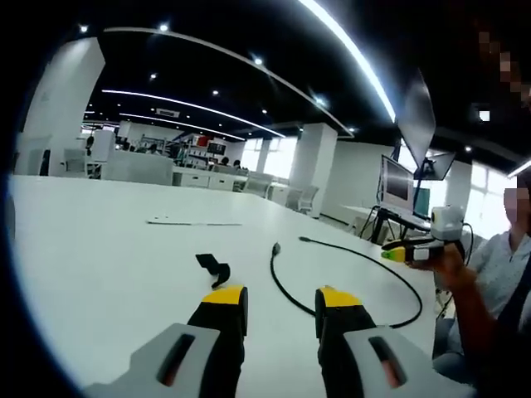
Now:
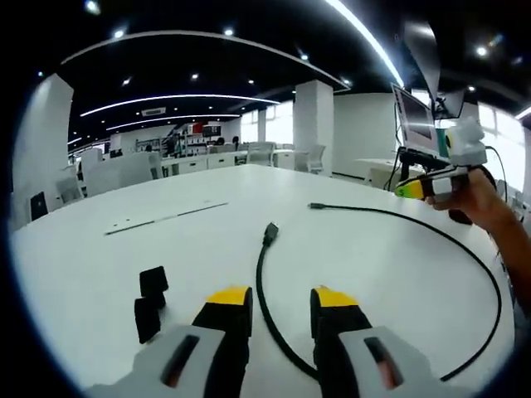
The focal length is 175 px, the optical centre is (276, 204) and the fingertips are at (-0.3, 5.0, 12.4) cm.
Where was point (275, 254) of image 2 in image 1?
[279, 261]
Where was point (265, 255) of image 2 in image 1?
[273, 262]
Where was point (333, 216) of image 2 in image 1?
[315, 248]
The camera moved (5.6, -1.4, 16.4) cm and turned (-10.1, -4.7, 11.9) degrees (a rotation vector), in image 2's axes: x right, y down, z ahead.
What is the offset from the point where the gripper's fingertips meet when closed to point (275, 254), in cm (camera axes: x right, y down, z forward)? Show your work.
Same point in image 1: (279, 261)
Lens distortion: small
Without the rotation = (279, 261) rotated by (10.1, 4.7, -11.9) degrees = (301, 226)
Shift in y = 226 - 254 = -28 px
Pixels from centre = 226 - 204 = 22 px
Depth = (focal length × move down - pixels from centre × move ahead) / shift = (175 × (-1.4) - 22 × 16.4) / (-28) = (-245 - 360.8) / (-28) = -605.8 / (-28) = 21.6 cm
Right of the camera = (x - centre x) × depth / focal length = (275 - 276) × 21.6 / 175 = -0.1 cm
Down from the camera = (y - centre y) × depth / focal length = (254 - 204) × 21.6 / 175 = 6.2 cm
Offset = (right, down, depth) - fingertips = (-0.1, 6.2, 21.6) - (-0.3, 5.0, 12.4) = (0.2, 1.2, 9.2) cm
Is that point where the fingertips would close? no
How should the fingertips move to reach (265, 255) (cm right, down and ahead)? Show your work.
Same point in image 1: (273, 262)
Lens distortion: small
Without the rotation = (273, 262) rotated by (10.1, 4.7, -11.9) degrees = (296, 228)
Shift in x = 296 - 265 = 31 px
Pixels from centre = 296 - 276 = 20 px
Depth = (focal length × move right - pixels from centre × move ahead) / shift = (175 × 5.6 - 20 × 16.4) / 31 = (980 - 328) / 31 = 652 / 31 = 21.0 cm
Right of the camera ≈ -1.3 cm
Down from the camera ≈ 6.4 cm
Offset = (right, down, depth) - fingertips = (-1.3, 6.4, 21.0) - (-0.3, 5.0, 12.4) = (-1.0, 1.4, 8.6) cm
Is that point where the fingertips would close? no
